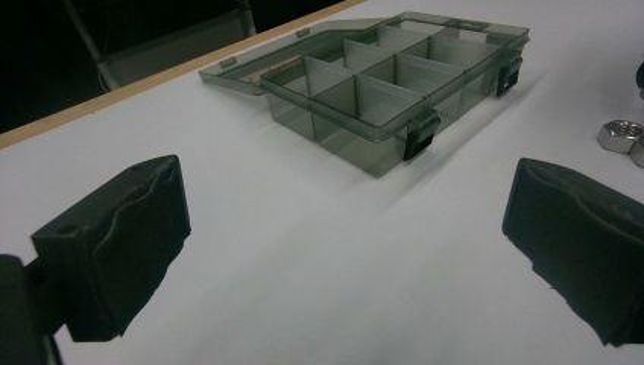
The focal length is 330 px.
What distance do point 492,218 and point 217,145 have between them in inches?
8.38

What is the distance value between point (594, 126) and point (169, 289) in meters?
0.30

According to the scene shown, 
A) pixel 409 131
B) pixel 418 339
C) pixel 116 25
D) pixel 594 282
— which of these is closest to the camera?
pixel 594 282

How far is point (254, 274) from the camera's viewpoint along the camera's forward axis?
0.17 m

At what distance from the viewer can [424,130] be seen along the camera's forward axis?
0.21 m

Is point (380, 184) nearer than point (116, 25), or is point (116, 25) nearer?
point (380, 184)

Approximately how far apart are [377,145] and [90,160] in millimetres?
247

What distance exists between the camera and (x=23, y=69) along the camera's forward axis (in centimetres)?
122.8

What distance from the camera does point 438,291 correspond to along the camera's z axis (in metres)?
0.15

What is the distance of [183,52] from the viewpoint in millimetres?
1477

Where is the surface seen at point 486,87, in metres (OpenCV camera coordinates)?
(0.138, -0.080, 0.275)

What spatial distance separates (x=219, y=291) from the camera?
0.552 feet

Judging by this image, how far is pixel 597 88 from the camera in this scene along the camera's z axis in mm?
281

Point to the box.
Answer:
[394, 84]

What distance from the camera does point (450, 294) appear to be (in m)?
0.15

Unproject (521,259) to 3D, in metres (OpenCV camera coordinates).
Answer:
(0.099, 0.038, 0.163)

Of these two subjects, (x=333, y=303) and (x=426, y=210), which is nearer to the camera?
(x=333, y=303)

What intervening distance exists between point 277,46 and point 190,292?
34.7 cm
